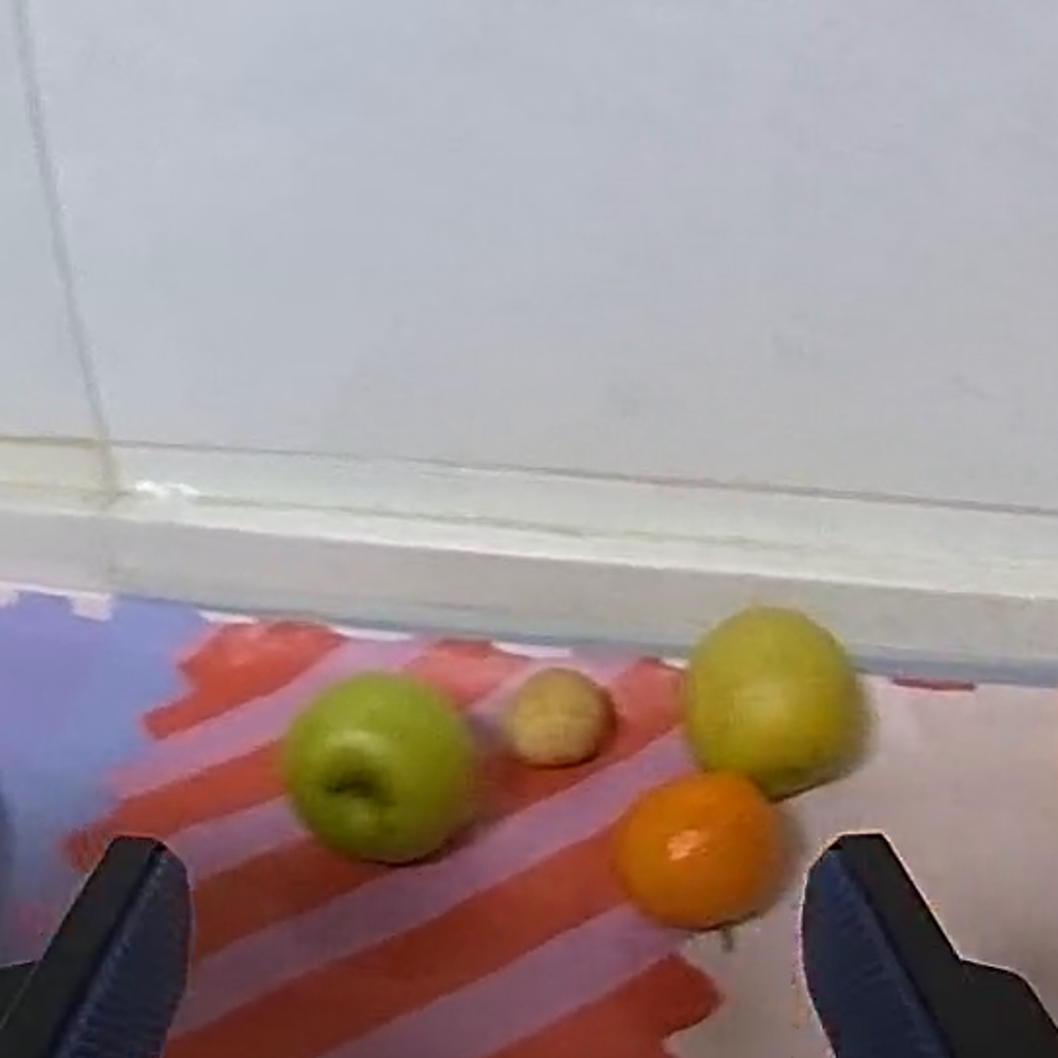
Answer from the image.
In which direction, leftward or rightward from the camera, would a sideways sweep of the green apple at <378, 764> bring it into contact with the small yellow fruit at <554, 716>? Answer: rightward
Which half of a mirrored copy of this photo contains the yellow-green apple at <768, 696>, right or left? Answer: left
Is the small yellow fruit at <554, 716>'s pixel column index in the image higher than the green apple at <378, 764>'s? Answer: yes
